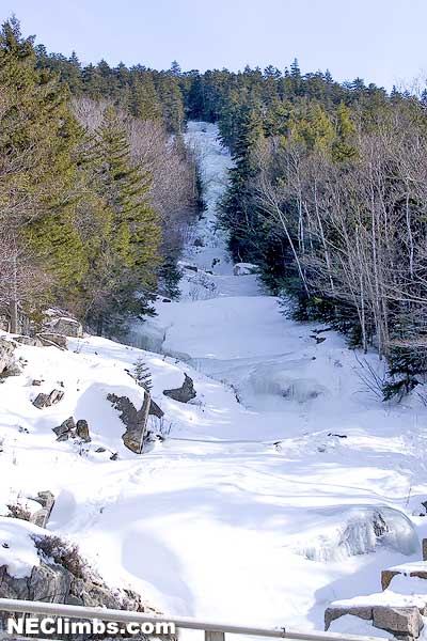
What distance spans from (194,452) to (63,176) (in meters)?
8.47

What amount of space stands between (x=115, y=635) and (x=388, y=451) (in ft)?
33.7

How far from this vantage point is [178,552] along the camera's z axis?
7133mm

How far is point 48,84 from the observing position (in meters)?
18.2

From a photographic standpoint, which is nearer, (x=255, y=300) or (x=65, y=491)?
(x=65, y=491)

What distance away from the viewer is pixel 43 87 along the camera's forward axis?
17609mm

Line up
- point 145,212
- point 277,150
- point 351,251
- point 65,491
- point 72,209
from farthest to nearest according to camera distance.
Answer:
point 277,150
point 145,212
point 351,251
point 72,209
point 65,491

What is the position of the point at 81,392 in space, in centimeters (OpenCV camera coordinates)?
(-288, 157, 1271)

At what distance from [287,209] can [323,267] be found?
8133 millimetres

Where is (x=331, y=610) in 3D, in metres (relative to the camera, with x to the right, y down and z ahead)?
(1.08, 2.65, 5.32)

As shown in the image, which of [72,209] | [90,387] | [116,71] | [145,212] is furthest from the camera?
[116,71]

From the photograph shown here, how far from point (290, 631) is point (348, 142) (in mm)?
32150

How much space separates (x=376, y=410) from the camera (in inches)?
674

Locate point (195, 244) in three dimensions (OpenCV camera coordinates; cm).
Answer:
(-151, -653, 4988)

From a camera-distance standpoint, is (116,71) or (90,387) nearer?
(90,387)

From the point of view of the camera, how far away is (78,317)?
2183cm

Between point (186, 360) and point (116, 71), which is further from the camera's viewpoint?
point (116, 71)

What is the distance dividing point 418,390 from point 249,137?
99.8 ft

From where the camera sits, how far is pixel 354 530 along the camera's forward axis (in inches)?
321

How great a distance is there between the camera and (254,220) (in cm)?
4012

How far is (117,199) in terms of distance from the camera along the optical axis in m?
25.0

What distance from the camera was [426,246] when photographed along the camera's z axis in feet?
56.9

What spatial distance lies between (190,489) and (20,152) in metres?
10.2
